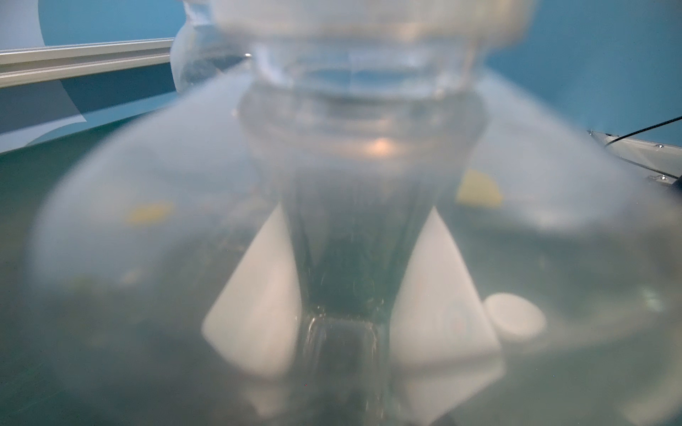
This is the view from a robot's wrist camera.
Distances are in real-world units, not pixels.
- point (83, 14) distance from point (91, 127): 146 mm
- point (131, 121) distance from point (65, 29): 119 mm
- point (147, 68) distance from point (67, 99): 119 mm
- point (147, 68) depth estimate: 394 mm
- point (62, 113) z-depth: 328 mm
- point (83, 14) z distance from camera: 340 mm
